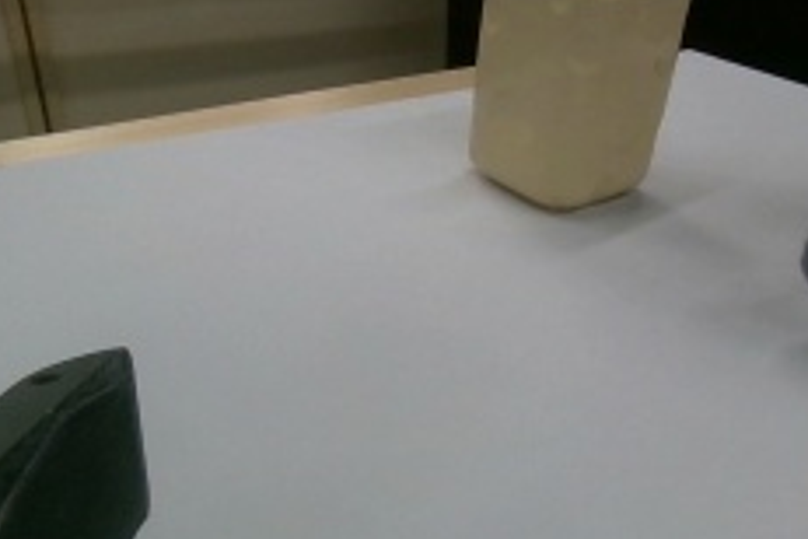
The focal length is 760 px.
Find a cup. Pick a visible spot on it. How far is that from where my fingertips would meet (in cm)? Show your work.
Where the fingertips would meet: pixel (478, 380), depth ≈ 11.4 cm
Cup: pixel (578, 75), depth ≈ 35.2 cm
Forward = object depth − fingertip depth = 35.2 − 11.4 = 23.8 cm
Right of the fingertips ≈ 6.7 cm
Down from the fingertips ≈ -12.6 cm
Straight-line distance = √(forward² + right² + down²) = √(23.8² + 6.7² + (-12.6)²) = 27.8 cm
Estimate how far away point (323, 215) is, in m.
0.380
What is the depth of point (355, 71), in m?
1.816
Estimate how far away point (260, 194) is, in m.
0.395
